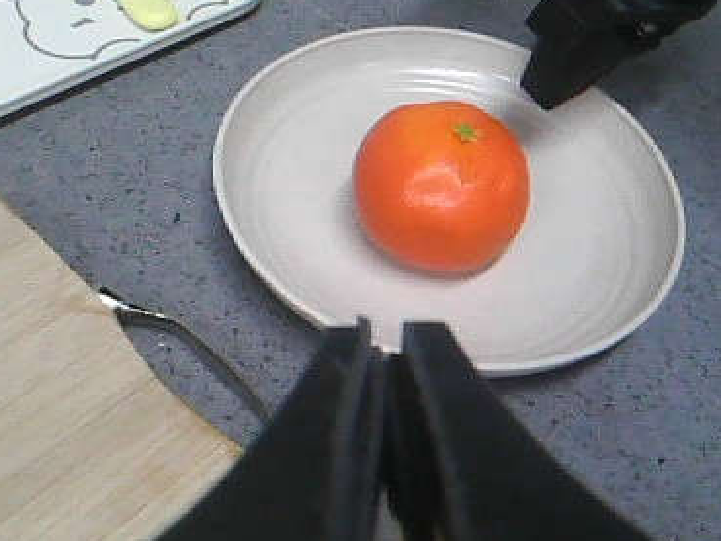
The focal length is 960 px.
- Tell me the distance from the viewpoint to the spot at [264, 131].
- 42.5 centimetres from the camera.
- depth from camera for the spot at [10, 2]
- About 47.4 centimetres from the camera.
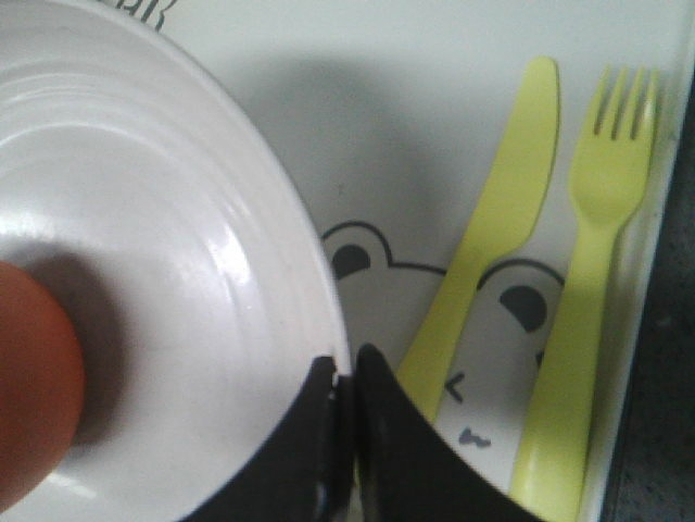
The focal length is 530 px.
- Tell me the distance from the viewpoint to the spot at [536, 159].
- 20.3 centimetres from the camera.
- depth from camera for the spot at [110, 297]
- About 15.3 centimetres from the camera.
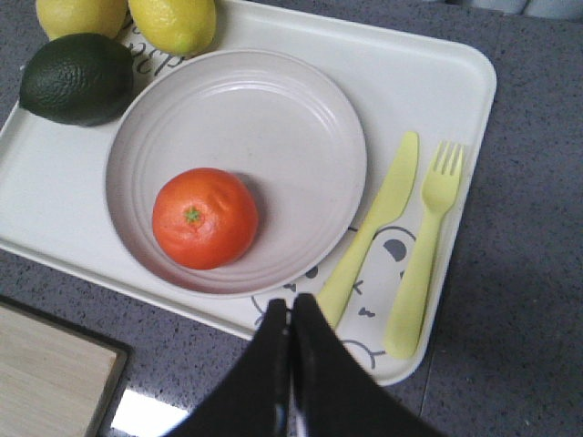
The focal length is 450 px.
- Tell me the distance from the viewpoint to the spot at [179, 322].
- 33.1 centimetres from the camera.
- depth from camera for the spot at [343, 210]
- About 33.6 centimetres from the camera.
